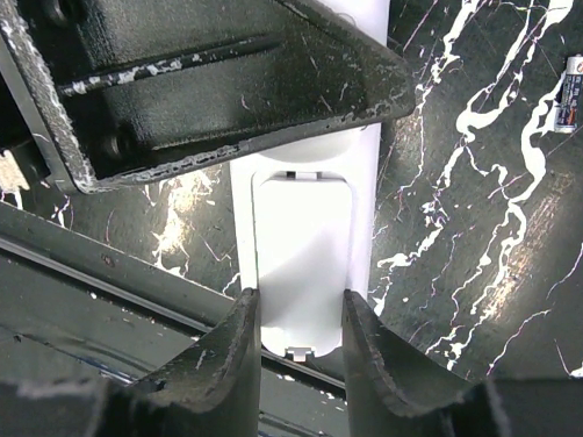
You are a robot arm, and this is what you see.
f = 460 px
* **farther from lens, the spot at (x=152, y=58) or the spot at (x=242, y=230):** the spot at (x=242, y=230)
* **farther object (the spot at (x=520, y=169) | the spot at (x=230, y=436)):** the spot at (x=520, y=169)
* **distance camera to the spot at (x=2, y=291):** 37 cm
* **the spot at (x=458, y=258) camera range:** 30 cm
* **the spot at (x=439, y=205) depth from viewpoint:** 29 cm
* **real distance the spot at (x=152, y=58) to the spot at (x=458, y=258):** 25 cm
